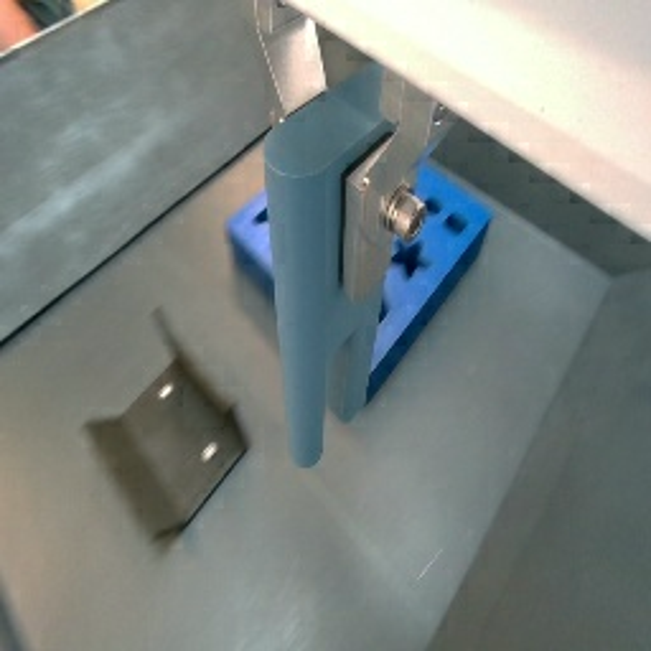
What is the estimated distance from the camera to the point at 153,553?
1.195ft

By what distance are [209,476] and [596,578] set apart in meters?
0.321

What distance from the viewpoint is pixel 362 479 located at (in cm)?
38.8

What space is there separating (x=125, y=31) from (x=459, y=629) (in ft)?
2.129

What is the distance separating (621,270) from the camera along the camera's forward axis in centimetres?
47.4

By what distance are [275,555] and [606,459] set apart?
29.1 cm

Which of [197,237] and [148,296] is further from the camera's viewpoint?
[197,237]

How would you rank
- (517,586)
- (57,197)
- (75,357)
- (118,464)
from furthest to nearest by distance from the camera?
(57,197)
(75,357)
(118,464)
(517,586)

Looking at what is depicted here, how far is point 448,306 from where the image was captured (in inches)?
18.68

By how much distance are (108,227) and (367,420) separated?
386 mm

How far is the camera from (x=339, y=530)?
1.208 ft

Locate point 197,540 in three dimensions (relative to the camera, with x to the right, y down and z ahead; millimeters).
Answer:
(-113, 151, 368)

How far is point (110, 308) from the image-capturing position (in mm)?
491

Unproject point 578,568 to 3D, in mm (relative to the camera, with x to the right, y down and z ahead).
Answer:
(190, 133, 286)

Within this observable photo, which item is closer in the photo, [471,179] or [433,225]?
[433,225]

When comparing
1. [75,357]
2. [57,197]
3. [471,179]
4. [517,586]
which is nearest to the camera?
[517,586]

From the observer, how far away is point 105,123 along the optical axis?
1.709 feet

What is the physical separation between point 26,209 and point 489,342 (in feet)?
1.855

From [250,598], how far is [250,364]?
7.10 inches

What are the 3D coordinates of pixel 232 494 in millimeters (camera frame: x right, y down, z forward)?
(-83, 124, 386)

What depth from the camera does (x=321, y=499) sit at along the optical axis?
0.381 meters

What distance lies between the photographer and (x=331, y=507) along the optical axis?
377mm

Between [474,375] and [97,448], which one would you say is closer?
[97,448]
